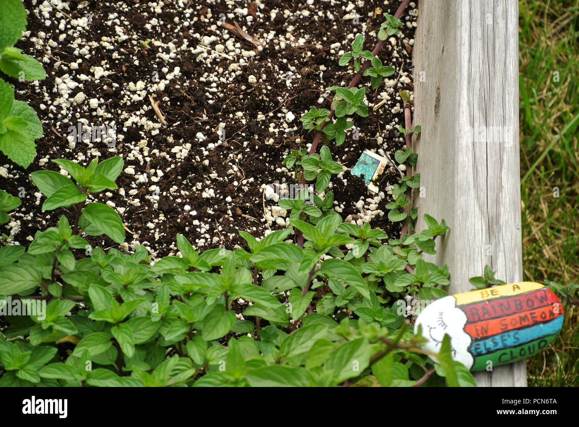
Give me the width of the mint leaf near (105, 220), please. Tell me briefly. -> 2.0 cm or so.
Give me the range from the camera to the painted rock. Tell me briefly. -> I'd estimate 59.5 cm.
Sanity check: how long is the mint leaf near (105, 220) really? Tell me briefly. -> Estimated 4.0 cm.
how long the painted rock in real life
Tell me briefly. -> Approximately 11.5 cm.
